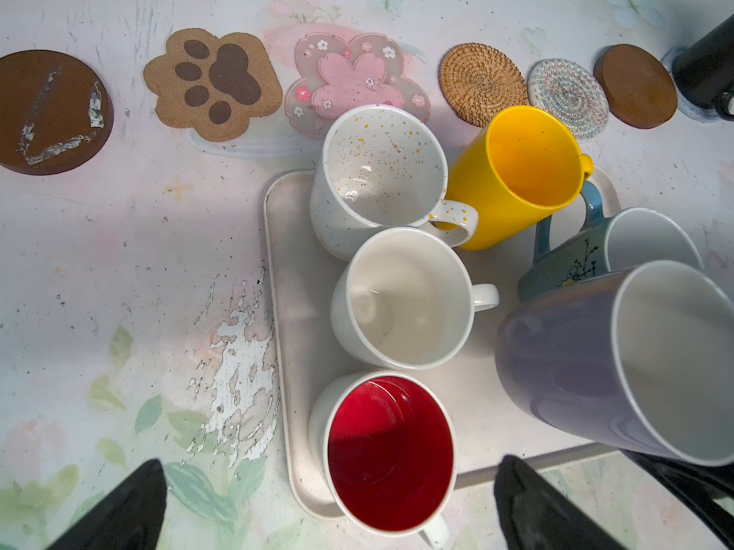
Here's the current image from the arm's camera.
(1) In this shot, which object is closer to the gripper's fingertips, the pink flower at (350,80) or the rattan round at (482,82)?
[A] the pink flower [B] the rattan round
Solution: A
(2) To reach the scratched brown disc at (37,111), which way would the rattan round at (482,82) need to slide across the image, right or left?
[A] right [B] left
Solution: B
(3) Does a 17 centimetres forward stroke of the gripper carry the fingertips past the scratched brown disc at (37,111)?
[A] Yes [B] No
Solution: B
